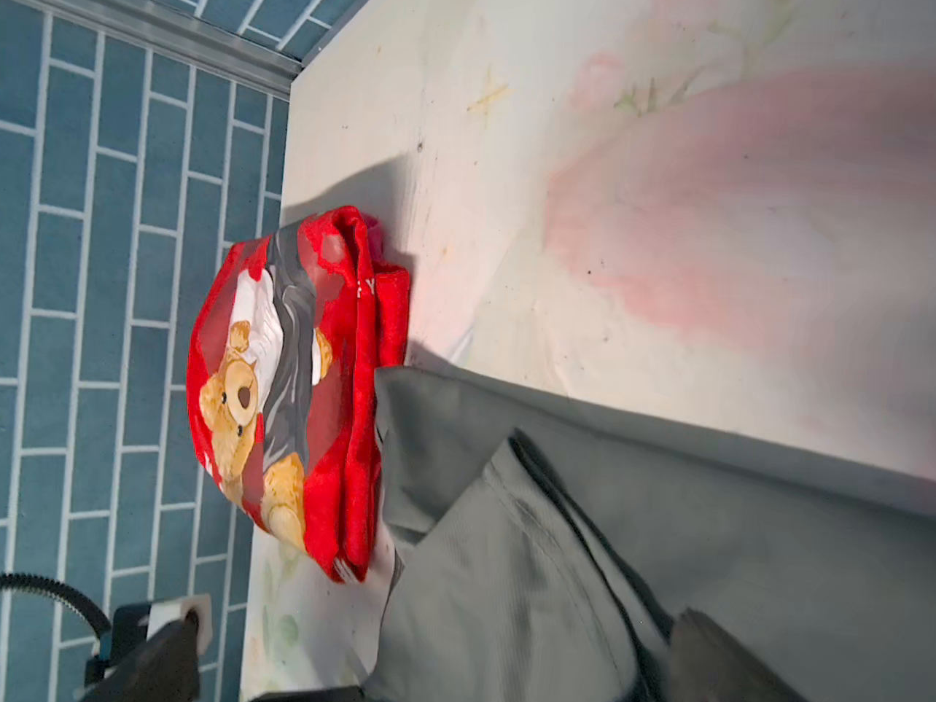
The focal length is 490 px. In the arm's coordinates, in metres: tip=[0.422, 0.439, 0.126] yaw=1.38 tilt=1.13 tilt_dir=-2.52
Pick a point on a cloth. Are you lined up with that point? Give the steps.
Cloth: pixel (305, 310)
Spot straight below the gripper: (700, 573)
Error right in the picture ≈ -0.207 m
Error up in the picture ≈ 0.121 m
Picture right, in the arm's axes = (cos(yaw), sin(yaw)) = (cos(1.38), sin(1.38)) = (0.190, 0.982)
Picture up, in the arm's axes = (-sin(yaw), cos(yaw)) = (-0.982, 0.190)
Move = error right × picture right + error up × picture up = -0.207 × (0.190, 0.982) + 0.121 × (-0.982, 0.190) = (-0.158, -0.180) m
Target = tip + move = (0.422, 0.439) + (-0.158, -0.180) = (0.264, 0.259) m
Length of the move = √((-0.158)² + (-0.180)²) = 0.240 m
Lined up (within 0.02 m)? 0.240 ≥ 0.02, so no
